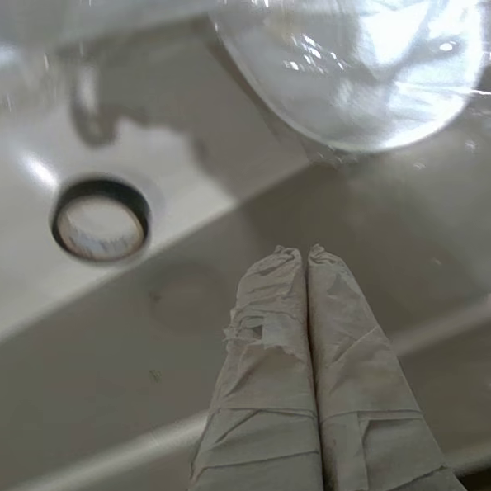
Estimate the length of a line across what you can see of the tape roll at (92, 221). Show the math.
True size ~ 6.0 cm
Endpoints: (51, 221), (148, 221)
Size in the image = 148 - 51 = 97 px
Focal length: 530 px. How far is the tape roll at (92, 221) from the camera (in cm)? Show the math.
Depth = focal length * true size / size in the image = 530 * 6.0 / 97 = 32.8 cm
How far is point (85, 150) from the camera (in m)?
0.29
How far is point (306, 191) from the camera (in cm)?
32.7
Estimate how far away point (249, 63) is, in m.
0.24
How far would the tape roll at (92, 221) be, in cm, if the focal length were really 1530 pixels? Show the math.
Depth = focal length * true size / size in the image = 1530 * 6.0 / 97 = 94.6 cm
